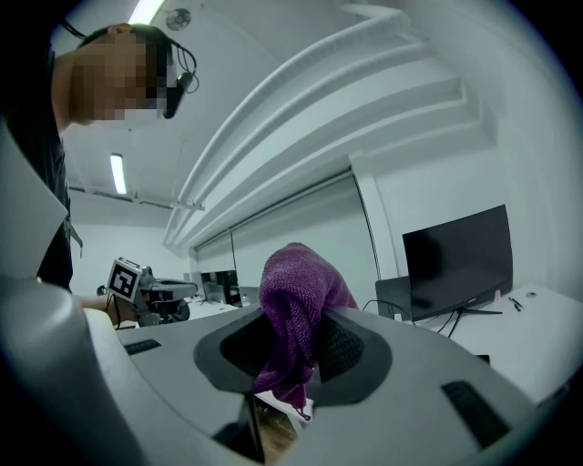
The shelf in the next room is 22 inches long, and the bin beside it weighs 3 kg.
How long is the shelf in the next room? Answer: 22 inches
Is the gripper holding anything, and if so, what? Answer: Yes, it seems to be holding a purple cloth.
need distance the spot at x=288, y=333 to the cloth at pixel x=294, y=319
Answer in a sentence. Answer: The direct distance between the spot at x=288, y=333 and the cloth at pixel x=294, y=319 works out to 1.4 cm.
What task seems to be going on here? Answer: Someone seems to be using a gripper to pick up or move a piece of fabric.
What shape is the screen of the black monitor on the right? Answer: A flat rectangle
